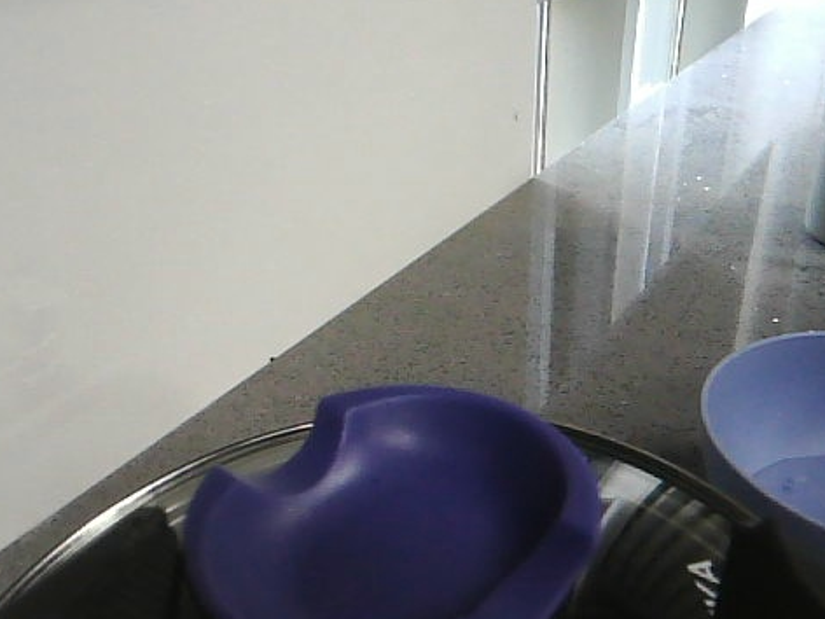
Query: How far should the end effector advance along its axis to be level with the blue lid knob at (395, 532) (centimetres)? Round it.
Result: 2
